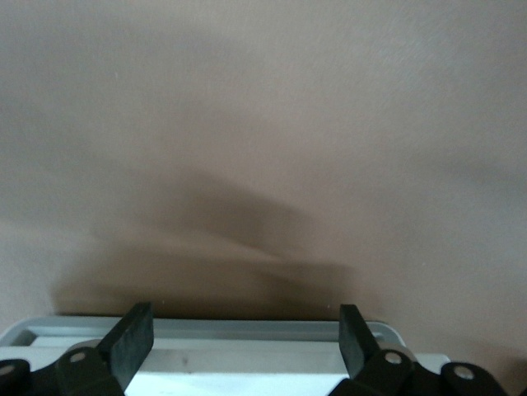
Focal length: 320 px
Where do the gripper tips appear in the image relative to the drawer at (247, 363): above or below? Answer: Above
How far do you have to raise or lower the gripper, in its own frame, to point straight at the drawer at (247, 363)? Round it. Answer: Down 0.03 metres
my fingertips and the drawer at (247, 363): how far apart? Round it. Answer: Approx. 0.03 metres
